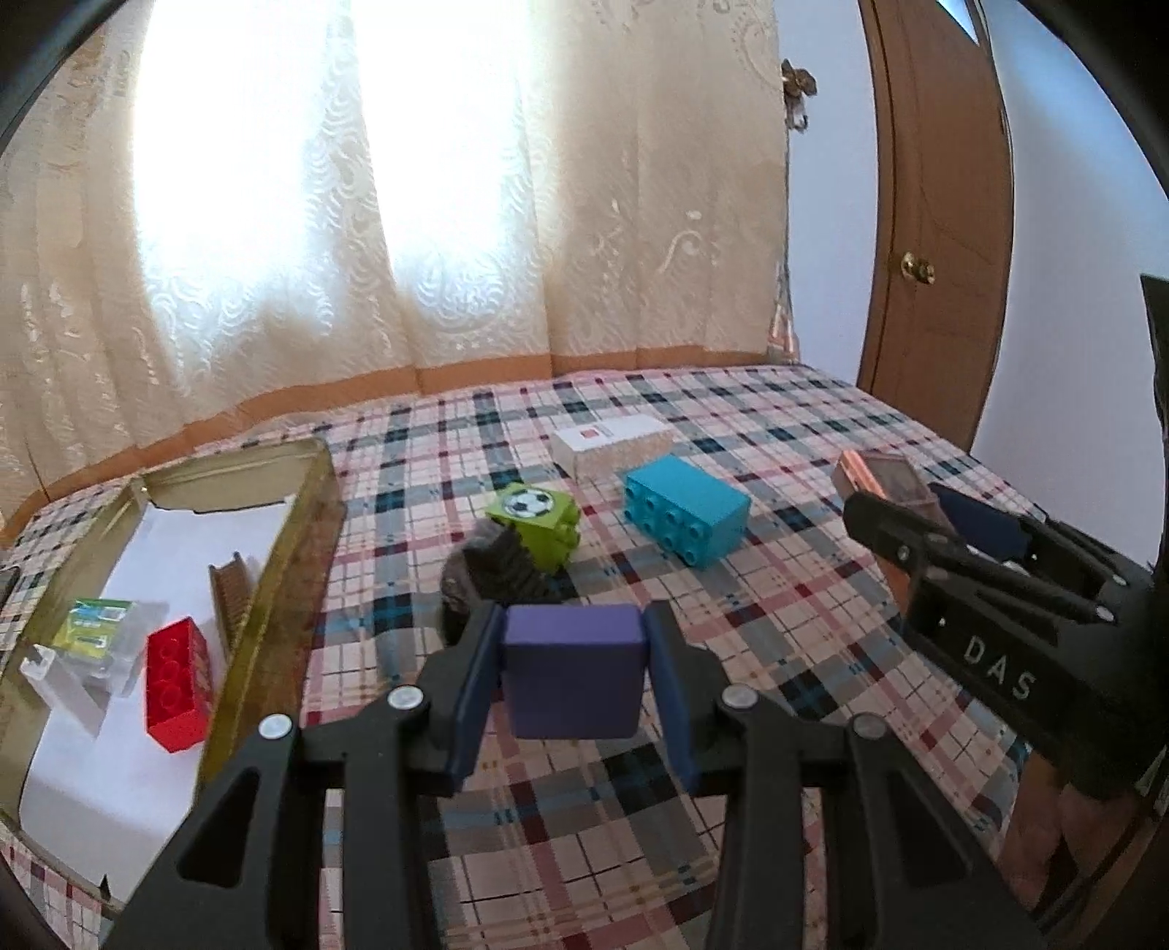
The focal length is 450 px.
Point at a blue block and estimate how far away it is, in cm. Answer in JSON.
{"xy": [695, 516], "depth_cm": 22.4}
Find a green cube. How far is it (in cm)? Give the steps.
Location: (546, 516)
Edge pixels: (510, 485), (571, 551)
Apparent span = √((571 − 510)² + (551 − 485)²) = 90 px
Actual span ≈ 4.9 cm
Distance from the camera = focal length × actual span / apparent span = 450 × 4.9 / 90 = 24.5 cm
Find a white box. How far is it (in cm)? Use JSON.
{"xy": [590, 450], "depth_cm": 29.7}
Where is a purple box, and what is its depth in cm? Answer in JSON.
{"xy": [574, 664], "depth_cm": 10.8}
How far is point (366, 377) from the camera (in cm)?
42.5
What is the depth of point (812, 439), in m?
0.374
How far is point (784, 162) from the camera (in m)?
0.395
